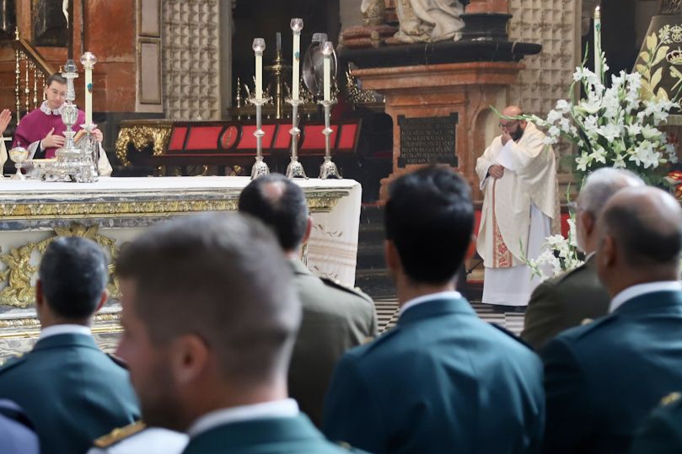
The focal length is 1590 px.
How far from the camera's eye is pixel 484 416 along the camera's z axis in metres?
2.85

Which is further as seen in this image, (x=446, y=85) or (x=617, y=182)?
(x=446, y=85)

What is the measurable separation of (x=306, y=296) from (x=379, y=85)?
1243 centimetres

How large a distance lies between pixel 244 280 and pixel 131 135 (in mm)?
15031

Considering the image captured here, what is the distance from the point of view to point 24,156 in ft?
32.7

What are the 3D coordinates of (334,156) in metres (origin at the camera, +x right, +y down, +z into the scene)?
(-0.07, -0.73, 16.54)

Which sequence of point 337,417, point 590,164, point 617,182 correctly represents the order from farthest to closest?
1. point 590,164
2. point 617,182
3. point 337,417

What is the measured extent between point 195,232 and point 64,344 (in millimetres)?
1616

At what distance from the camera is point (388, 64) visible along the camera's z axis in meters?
16.2

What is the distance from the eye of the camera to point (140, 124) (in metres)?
16.5

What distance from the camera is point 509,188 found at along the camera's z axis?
1404cm

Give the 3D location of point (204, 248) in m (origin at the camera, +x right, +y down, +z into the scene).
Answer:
(-0.14, 0.02, 1.67)

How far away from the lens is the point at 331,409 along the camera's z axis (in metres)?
2.88

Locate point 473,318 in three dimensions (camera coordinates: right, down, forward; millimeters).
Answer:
(246, 171, 2976)

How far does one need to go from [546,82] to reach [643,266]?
537 inches

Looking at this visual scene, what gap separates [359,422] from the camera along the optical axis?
9.26ft

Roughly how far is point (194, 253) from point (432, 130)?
1424 cm

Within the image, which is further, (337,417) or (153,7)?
(153,7)

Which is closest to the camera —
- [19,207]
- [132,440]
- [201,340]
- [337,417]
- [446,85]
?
[201,340]

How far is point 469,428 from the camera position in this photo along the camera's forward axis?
2.84m

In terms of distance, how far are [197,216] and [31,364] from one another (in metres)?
1.51

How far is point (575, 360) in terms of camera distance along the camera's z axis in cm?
304

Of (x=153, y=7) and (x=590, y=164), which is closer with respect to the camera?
(x=590, y=164)
